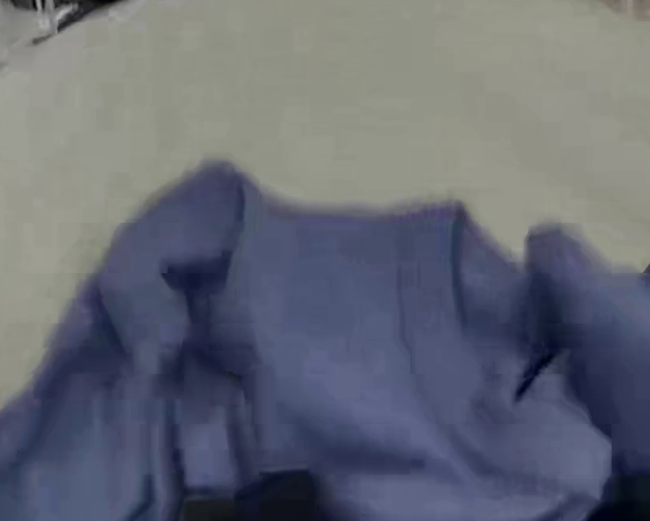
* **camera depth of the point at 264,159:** 8.9 in
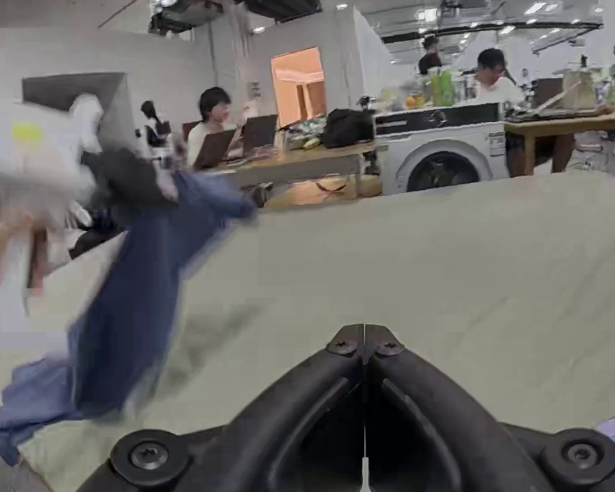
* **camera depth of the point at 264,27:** 218.8 in
